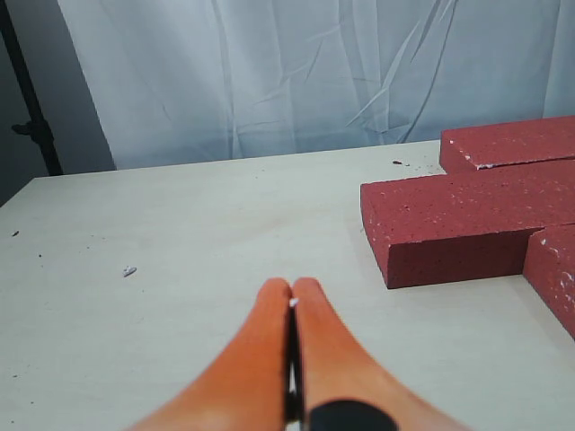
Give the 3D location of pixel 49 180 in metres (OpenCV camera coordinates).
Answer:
(-0.367, -0.024, 0.694)

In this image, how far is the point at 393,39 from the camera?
2.224 ft

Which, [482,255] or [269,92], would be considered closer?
[482,255]

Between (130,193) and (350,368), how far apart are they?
59.6cm

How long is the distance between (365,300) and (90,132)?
22.82 inches

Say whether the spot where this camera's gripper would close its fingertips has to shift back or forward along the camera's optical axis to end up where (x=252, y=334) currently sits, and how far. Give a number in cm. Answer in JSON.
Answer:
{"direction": "back", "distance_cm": 3.3}

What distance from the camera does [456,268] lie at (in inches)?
15.50

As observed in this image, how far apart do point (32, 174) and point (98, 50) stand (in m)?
0.249

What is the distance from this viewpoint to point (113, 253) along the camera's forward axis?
493 mm

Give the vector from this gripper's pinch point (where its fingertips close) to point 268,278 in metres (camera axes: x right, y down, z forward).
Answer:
(-0.019, 0.049, 0.310)

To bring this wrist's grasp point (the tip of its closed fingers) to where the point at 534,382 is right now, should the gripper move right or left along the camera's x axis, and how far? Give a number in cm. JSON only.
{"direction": "right", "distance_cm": 16.8}

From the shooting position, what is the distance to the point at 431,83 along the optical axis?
711mm

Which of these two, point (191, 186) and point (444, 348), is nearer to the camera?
point (444, 348)

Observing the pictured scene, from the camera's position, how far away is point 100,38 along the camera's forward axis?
681 mm

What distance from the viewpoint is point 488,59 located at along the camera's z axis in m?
0.692

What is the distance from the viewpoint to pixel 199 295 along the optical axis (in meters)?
0.417

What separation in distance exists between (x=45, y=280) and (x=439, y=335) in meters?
0.386

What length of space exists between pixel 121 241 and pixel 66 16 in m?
0.379

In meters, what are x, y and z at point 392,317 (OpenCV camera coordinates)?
(0.089, 0.102, 0.370)

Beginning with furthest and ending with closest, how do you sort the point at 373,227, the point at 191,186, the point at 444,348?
the point at 191,186, the point at 373,227, the point at 444,348

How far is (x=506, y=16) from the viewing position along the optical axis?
0.662 metres

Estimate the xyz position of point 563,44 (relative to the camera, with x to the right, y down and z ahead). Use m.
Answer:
(0.423, -0.230, 0.680)

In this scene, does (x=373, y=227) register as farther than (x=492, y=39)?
No

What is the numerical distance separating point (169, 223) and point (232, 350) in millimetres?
479

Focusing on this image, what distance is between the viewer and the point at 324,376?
71mm

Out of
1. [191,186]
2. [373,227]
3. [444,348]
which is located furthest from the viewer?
[191,186]

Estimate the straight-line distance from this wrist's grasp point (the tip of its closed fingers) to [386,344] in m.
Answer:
0.254
